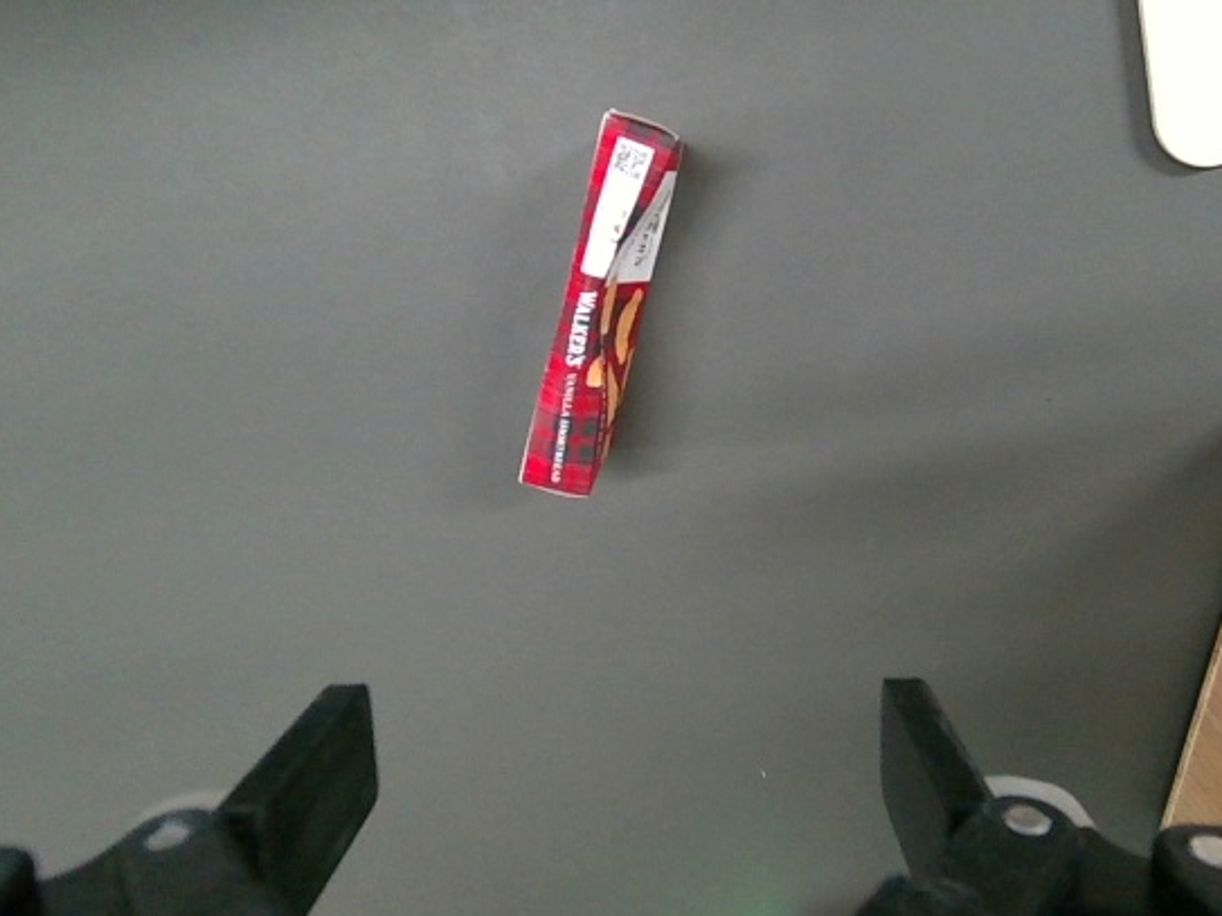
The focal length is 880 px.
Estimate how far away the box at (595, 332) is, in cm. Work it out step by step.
True span ≈ 21.6 cm
Edge pixels: (558, 494), (645, 122)
Span in the image = sqrt((645 - 558)^2 + (494 - 122)^2) = 382 px
Depth = focal length * true span / span in the image = 880 * 21.6 / 382 = 49.8 cm
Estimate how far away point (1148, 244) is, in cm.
55.4
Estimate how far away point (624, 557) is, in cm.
61.9
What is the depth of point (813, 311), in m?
0.572
